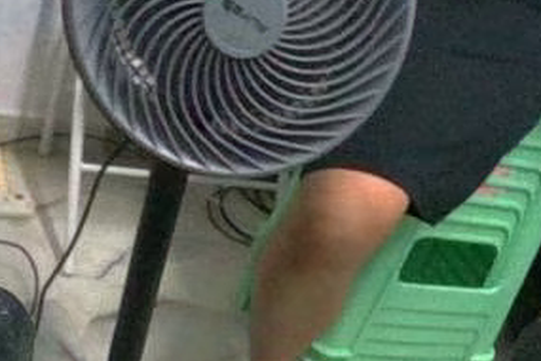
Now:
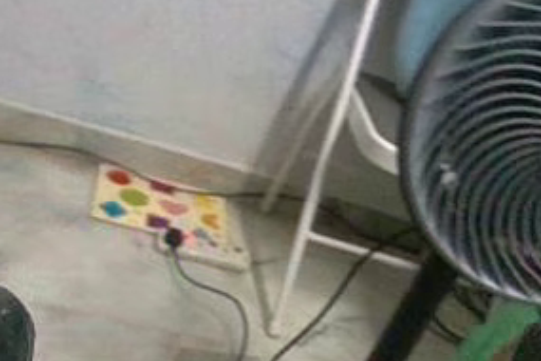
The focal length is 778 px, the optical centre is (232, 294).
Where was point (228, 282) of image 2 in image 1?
[13, 230]
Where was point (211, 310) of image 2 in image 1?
out of view
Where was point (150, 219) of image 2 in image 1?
out of view
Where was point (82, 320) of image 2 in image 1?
out of view
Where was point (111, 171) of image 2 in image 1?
out of view
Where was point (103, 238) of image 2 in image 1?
out of view
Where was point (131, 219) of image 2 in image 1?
out of view
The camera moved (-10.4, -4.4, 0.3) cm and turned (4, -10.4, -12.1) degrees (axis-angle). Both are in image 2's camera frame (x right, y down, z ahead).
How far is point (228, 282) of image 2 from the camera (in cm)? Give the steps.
Same point in image 1: (13, 230)
Lens distortion: small
Corrected for the turn = (13, 230) rotated by (-4, 10.4, 12.1) degrees = (171, 257)
Shift in x = 171 − 228 = -57 px
Pixels from centre = 171 − 232 = -61 px
Depth = (focal length × move right − pixels from centre × move ahead) / shift = (778 × (-10.4) − (-61) × 0.3) / (-57) = (-8091.2 − (-18.3)) / (-57) = -8072.9 / (-57) = 141.6 cm
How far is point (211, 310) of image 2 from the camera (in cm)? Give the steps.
Same point in image 1: out of view, so can't triangulate
Depth by eye ≈ 134.5 cm
